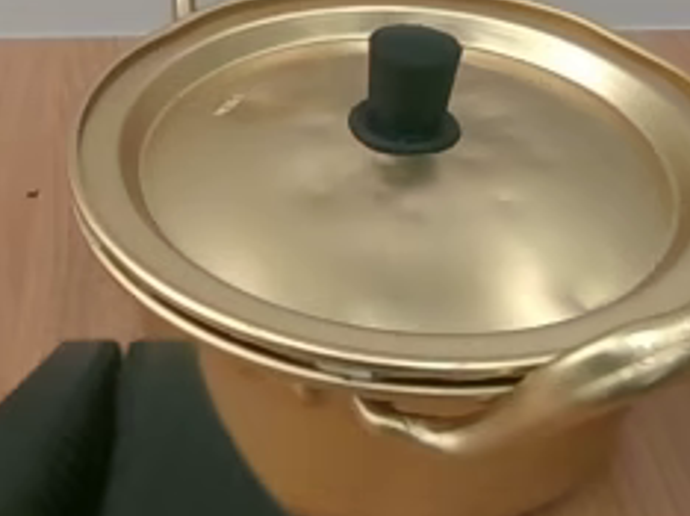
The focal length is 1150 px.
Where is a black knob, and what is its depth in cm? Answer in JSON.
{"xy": [402, 119], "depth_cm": 27.6}
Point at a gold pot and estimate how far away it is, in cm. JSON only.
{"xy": [443, 222], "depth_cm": 25.6}
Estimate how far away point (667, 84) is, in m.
0.31
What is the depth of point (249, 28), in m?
0.34
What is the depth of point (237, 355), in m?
0.23
